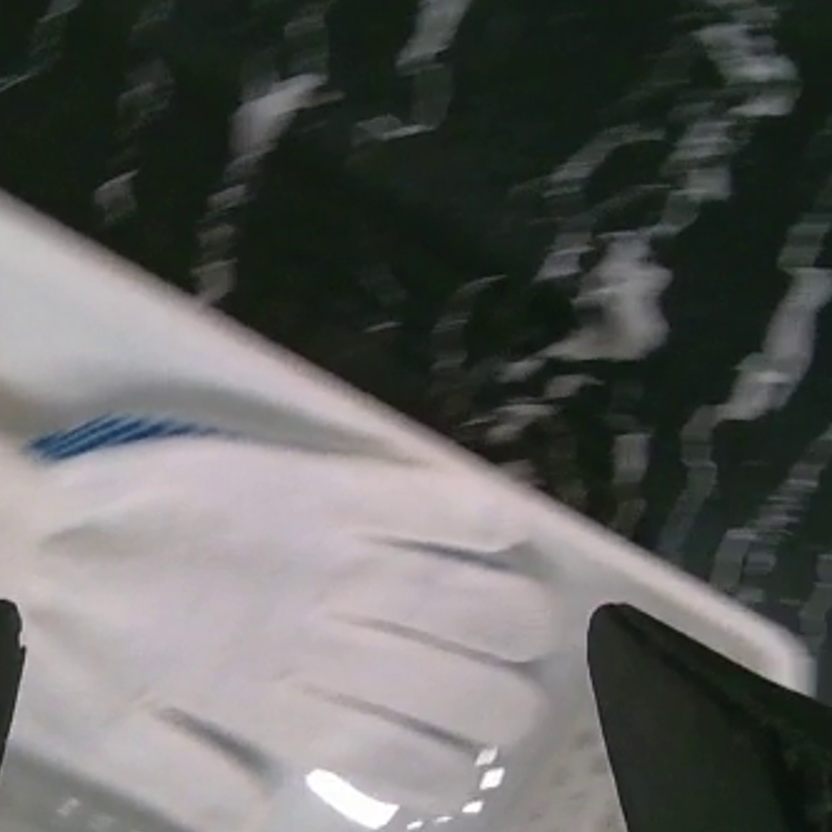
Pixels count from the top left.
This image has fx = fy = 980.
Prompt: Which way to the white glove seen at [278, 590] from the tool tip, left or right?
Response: left

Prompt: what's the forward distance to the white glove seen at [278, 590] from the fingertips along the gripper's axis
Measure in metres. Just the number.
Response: 0.108

